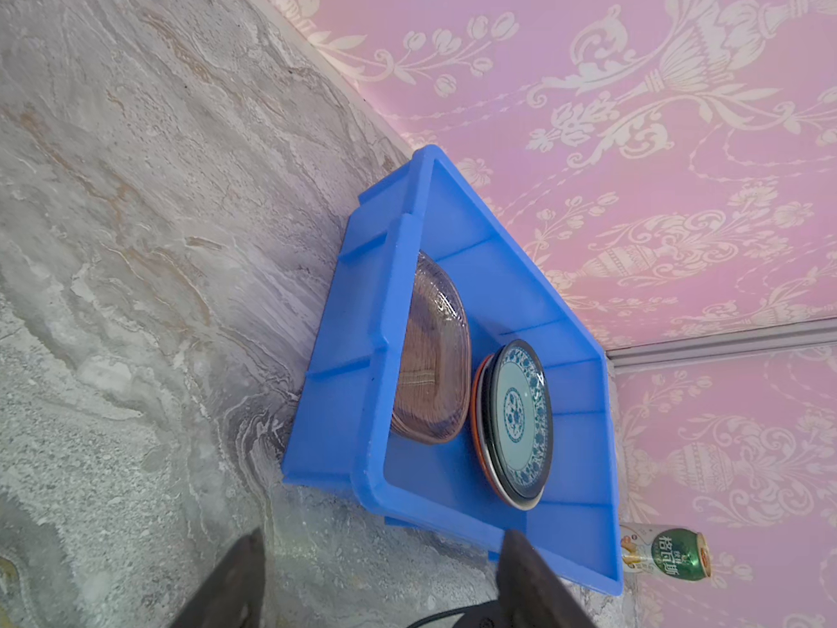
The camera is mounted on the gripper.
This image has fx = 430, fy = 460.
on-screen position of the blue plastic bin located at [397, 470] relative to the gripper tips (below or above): above
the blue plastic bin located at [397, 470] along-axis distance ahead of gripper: 7.9 in
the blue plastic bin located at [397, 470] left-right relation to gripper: right
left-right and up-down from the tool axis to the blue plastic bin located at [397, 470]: right: 0.6 in; down: 7.3 in
